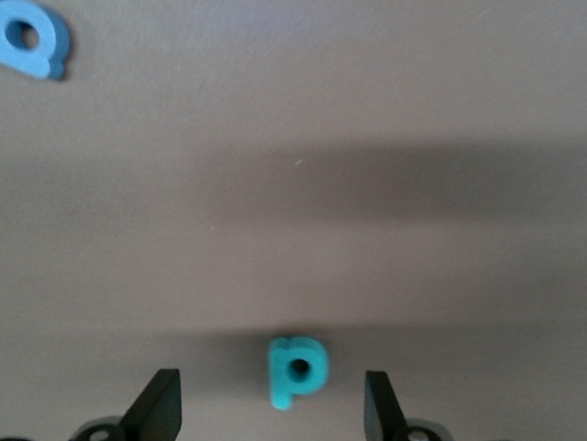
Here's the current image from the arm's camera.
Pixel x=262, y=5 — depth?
Depth: 162 mm.
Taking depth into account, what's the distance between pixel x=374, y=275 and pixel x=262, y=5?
Just about 112 mm.
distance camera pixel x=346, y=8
About 160 mm.
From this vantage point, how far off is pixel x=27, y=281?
I'd estimate 196 mm.
